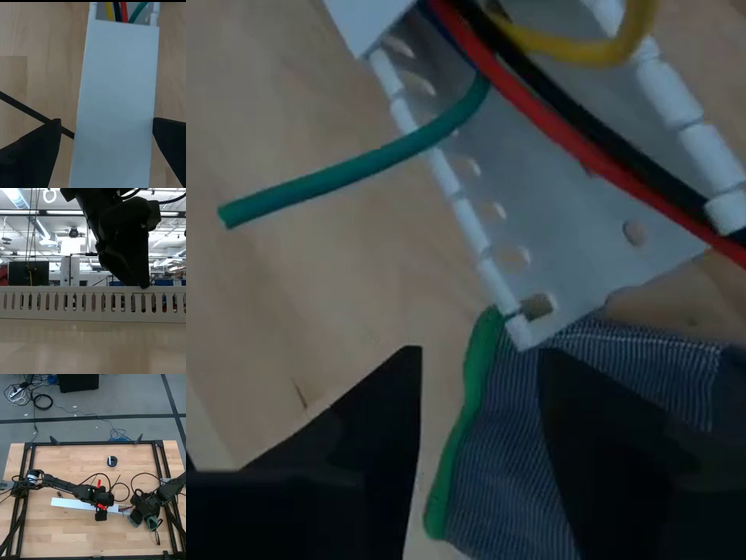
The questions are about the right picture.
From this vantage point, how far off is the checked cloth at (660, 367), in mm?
124mm.
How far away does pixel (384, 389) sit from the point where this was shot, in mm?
82mm.
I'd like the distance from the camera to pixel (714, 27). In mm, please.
126mm.
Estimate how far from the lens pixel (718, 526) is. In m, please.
0.050m.
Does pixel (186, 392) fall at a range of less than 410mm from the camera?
Yes.
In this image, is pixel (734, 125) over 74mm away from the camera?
Yes.
